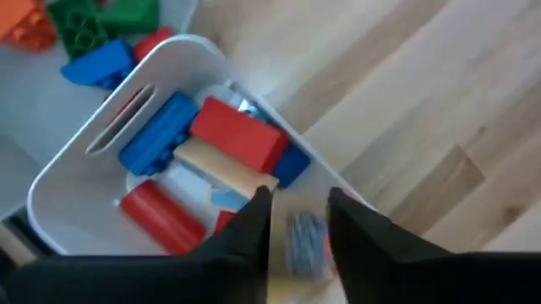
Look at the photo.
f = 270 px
- Looking from the bottom of the picture upward, is the red block at pixel (239, 134) seen later than the green block at pixel (130, 16)?
= no
- If a flashlight at the red block at pixel (239, 134) were aimed straight at the blue block at pixel (145, 156), which way across the photo would its beam point, left or right?
= left
- From the camera's view, to catch the green block at pixel (130, 16) before it topples sideways into the red block at pixel (239, 134), put the support on its right or left side?
= right
- Viewed upside down, would the green block at pixel (130, 16) look lower in the photo than the blue block at pixel (145, 156)?
= yes
- Suppose the green block at pixel (130, 16) gets nudged to the right in the picture; would it end up more centred?
= yes
